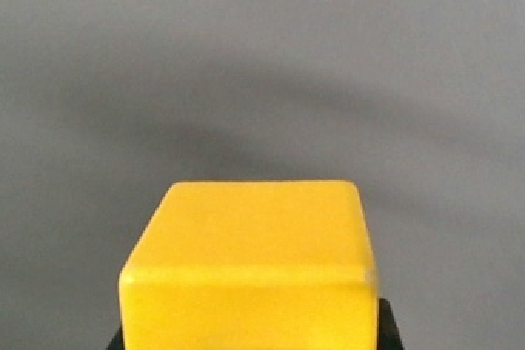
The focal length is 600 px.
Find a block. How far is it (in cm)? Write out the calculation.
Position in the image: (248, 282)
Opposite edges: (123, 330), (376, 330)
Span in the image = 376 − 123 = 253 px
Actual span ≈ 5.0 cm
Depth = focal length × actual span / span in the image = 600 × 5.0 / 253 = 11.9 cm
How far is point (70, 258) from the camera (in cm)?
32.8
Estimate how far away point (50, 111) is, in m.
0.312
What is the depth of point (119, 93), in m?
0.303
